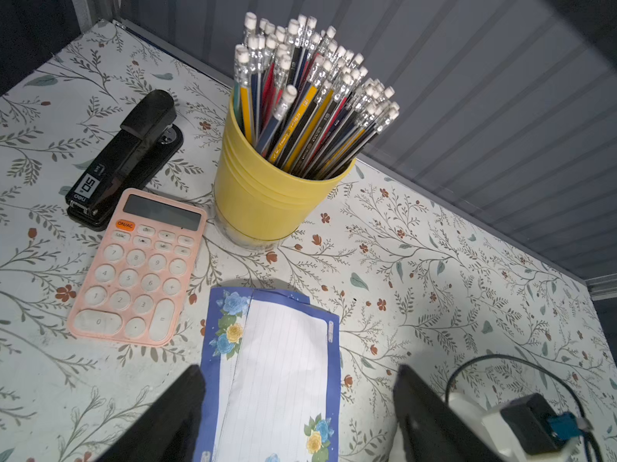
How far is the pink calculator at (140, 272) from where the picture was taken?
24.5 cm

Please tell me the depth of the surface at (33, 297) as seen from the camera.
21.2 cm

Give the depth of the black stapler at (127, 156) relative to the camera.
24.9 cm

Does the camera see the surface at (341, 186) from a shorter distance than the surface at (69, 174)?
Nope

